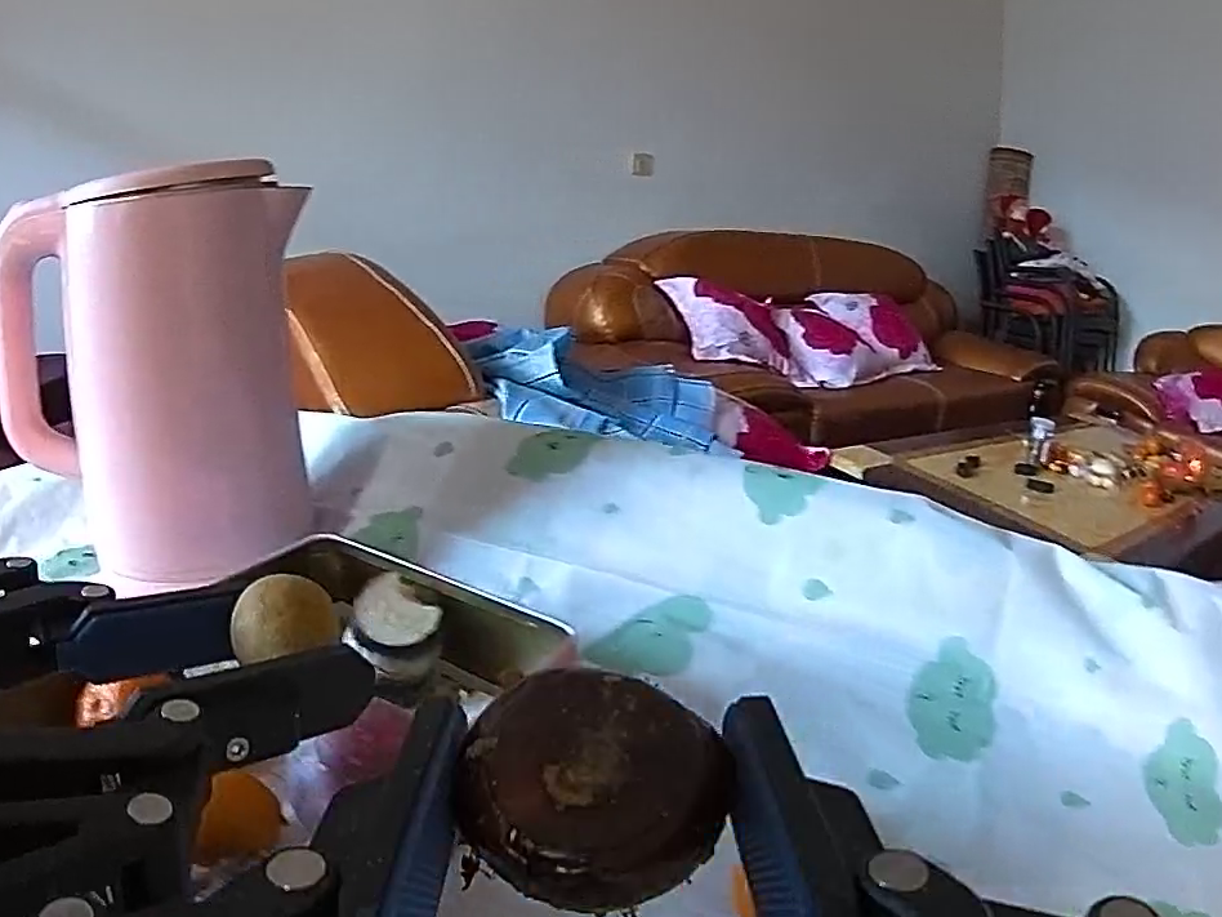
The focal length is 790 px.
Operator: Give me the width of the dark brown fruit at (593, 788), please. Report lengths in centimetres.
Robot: The dark brown fruit at (593, 788): about 4 centimetres.
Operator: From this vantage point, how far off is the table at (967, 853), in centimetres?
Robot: It's 24 centimetres away.
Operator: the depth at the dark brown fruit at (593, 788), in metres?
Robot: 0.10 metres or so.
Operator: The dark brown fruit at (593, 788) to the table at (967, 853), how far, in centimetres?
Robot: Somewhere around 22 centimetres.
